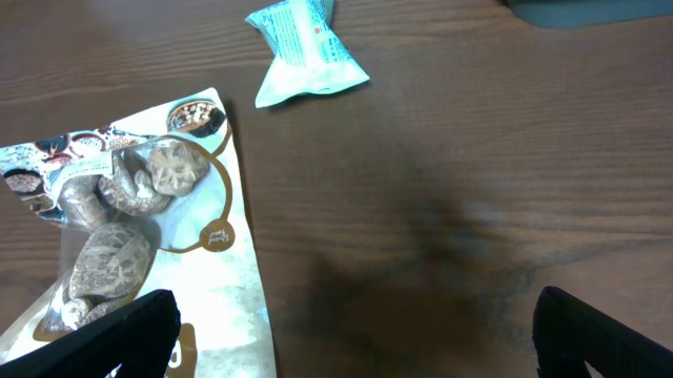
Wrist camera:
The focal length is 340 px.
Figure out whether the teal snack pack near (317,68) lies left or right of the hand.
The answer is left.

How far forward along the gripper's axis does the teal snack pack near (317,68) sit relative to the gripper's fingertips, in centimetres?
Something like 19.9 centimetres.

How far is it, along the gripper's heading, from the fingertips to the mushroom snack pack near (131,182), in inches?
5.3 inches.

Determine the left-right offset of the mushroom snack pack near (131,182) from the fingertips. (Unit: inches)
Something like 5.4 inches left.

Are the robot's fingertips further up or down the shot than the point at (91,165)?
In the shot, the robot's fingertips appear further down.

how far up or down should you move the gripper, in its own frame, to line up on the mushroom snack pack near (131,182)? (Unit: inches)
Shift 0.9 inches down.

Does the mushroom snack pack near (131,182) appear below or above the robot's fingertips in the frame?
In the frame, the mushroom snack pack near (131,182) is above the robot's fingertips.

